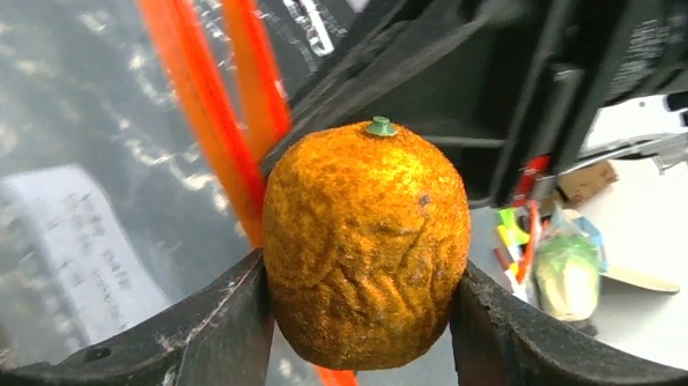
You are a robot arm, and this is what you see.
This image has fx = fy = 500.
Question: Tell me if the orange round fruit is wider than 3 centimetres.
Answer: yes

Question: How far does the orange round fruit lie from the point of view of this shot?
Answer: 10.5 centimetres

